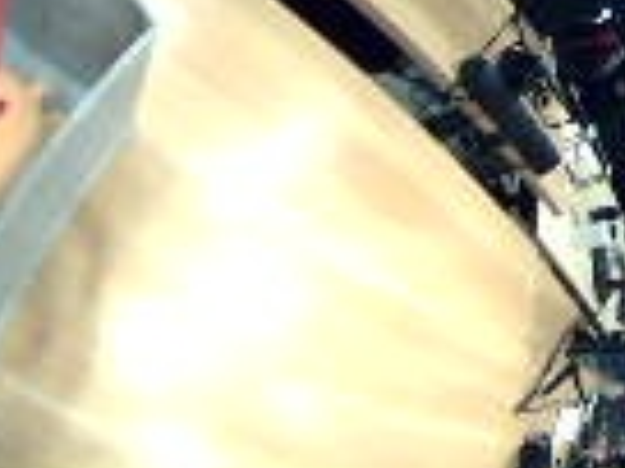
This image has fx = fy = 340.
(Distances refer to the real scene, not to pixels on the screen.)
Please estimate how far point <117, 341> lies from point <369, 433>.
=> Roughly 32 cm.
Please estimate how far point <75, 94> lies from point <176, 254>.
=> Roughly 19 cm.
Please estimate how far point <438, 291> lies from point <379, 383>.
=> Roughly 17 cm.
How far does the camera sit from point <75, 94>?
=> I'd estimate 27 cm.
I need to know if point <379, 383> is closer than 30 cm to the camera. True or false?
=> False
